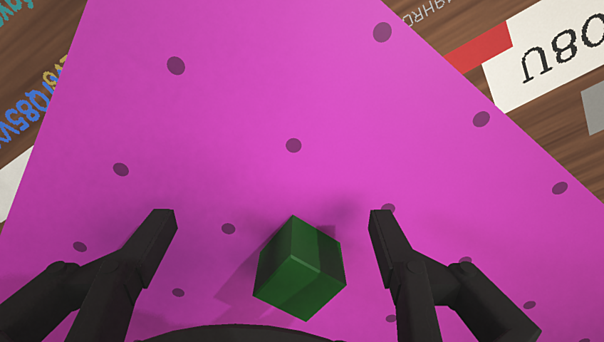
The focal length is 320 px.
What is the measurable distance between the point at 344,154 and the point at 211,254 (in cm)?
8.1

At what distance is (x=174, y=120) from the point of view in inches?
4.81

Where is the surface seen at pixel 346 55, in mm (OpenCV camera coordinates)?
(16, -41, 111)

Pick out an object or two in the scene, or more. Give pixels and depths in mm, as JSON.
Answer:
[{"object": "block", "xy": [300, 270], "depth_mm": 121}]

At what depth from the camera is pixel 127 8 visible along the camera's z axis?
10.5 centimetres

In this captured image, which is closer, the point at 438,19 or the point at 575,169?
the point at 438,19

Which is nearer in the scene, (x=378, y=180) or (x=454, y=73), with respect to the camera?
(x=454, y=73)

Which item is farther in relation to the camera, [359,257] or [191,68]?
[359,257]

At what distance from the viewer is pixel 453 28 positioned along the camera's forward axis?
0.352 feet

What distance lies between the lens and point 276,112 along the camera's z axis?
0.121 meters

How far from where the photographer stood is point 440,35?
108mm

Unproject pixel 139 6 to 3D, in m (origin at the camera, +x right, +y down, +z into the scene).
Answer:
(-0.054, -0.054, 0.104)

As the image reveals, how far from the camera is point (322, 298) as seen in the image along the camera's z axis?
5.05 inches

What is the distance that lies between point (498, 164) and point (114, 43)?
0.154m

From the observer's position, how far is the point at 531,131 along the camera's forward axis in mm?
124

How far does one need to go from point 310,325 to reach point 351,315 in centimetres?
2.4

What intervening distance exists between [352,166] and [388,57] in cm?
4.4

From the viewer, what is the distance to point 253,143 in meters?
0.127
